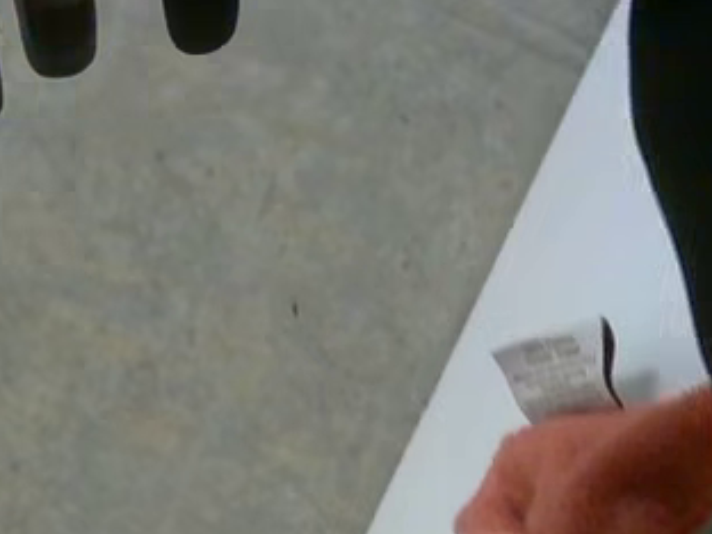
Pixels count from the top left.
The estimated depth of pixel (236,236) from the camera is 54.4 centimeters.
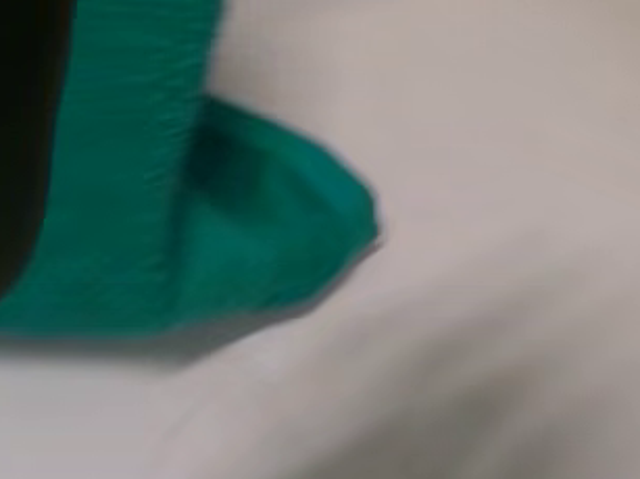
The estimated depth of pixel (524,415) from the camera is 28.6 centimeters.
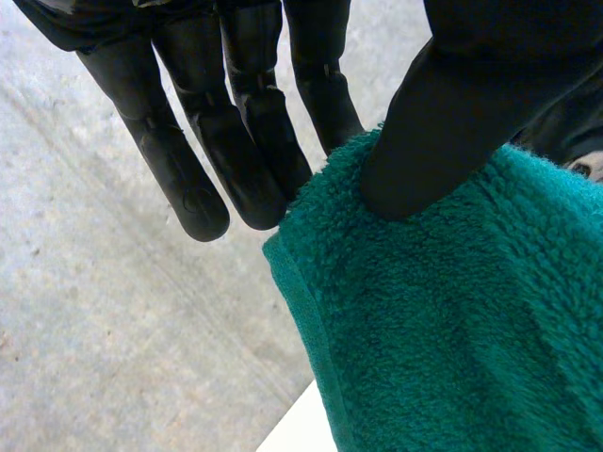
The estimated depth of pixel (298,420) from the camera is 61.7 centimeters.
